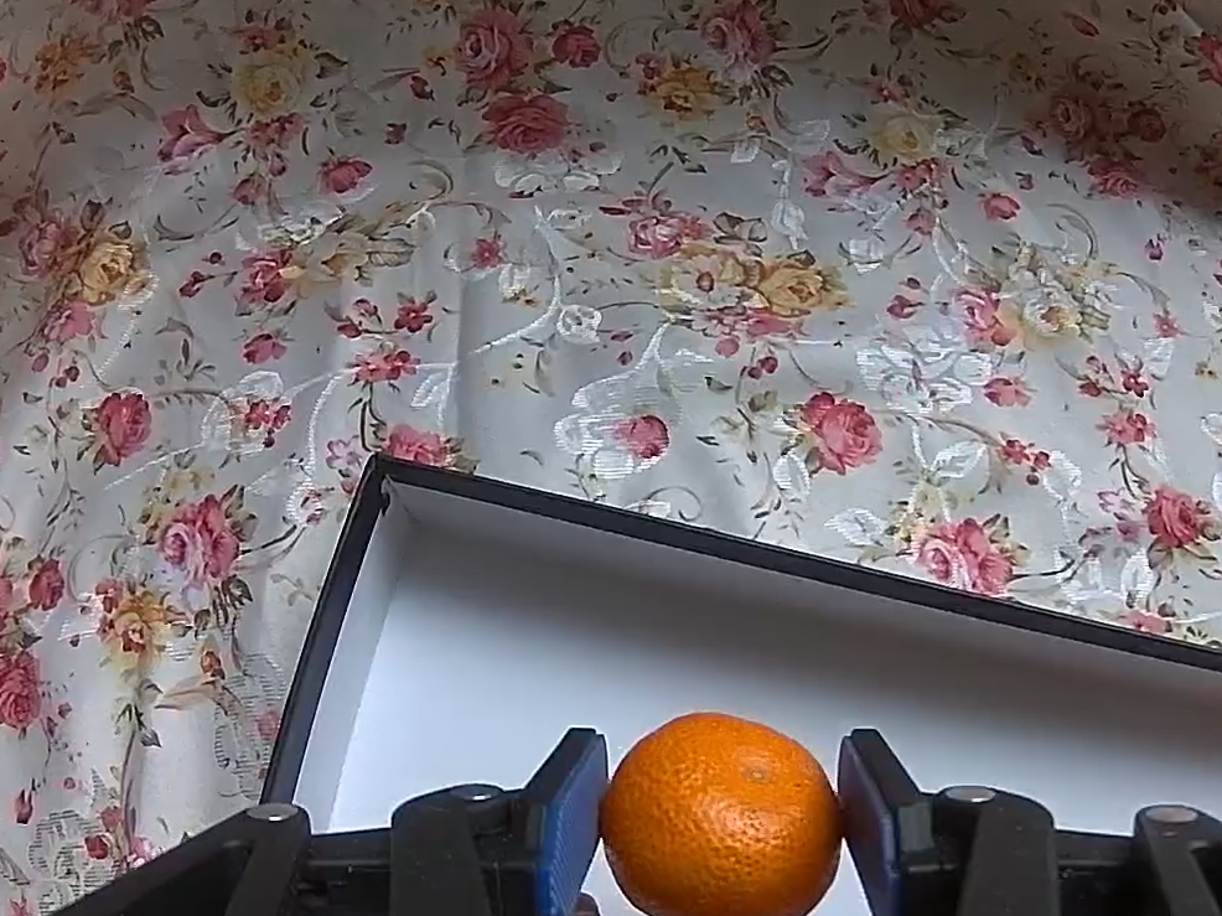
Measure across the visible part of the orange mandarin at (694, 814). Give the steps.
True size: about 3.4 cm
Edges: (613, 774), (831, 882)
Apparent size = sqrt((831 - 613)^2 + (882 - 774)^2) = 243 px
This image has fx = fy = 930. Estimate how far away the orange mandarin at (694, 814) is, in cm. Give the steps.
Distance from the camera = focal length * true size / apparent size = 930 * 3.4 / 243 = 13.0 cm
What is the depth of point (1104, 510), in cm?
26.4
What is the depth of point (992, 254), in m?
0.297
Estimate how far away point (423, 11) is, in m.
0.263
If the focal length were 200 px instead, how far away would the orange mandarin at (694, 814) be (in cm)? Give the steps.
Distance from the camera = focal length * true size / apparent size = 200 * 3.4 / 243 = 2.8 cm
